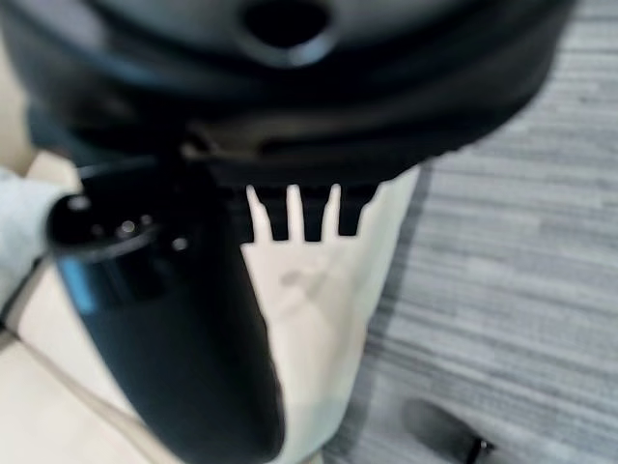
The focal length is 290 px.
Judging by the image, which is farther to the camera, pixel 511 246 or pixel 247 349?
pixel 511 246

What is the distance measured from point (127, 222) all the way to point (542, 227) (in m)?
0.727

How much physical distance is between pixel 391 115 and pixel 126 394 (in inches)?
3.64

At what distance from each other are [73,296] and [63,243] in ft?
0.038

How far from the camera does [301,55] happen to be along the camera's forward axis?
49mm

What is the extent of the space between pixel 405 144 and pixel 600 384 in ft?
2.138

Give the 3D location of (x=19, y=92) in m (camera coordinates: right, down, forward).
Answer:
(-0.512, -0.265, 0.515)

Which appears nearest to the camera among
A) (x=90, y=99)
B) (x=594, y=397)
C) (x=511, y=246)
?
(x=90, y=99)

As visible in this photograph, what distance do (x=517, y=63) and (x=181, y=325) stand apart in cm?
9.0

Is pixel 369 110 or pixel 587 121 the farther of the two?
pixel 587 121

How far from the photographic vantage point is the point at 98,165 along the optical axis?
0.202ft

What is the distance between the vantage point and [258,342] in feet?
0.282

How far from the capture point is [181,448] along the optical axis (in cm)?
8.9

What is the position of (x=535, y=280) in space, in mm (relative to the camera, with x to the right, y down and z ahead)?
(429, 75, 553)

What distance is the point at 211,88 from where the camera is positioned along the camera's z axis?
5.1 centimetres

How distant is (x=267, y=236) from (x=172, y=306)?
8.68 inches

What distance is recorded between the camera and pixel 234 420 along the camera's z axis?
0.288 ft

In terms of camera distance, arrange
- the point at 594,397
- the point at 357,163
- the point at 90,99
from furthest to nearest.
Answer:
the point at 594,397 → the point at 357,163 → the point at 90,99

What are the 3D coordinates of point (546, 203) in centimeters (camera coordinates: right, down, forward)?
(48.8, -7.7, 60.0)

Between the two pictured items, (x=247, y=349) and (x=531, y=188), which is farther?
(x=531, y=188)

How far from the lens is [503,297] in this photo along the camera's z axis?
558 mm

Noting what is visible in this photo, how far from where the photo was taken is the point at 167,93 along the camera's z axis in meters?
0.051

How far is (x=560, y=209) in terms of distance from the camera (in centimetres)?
58.8
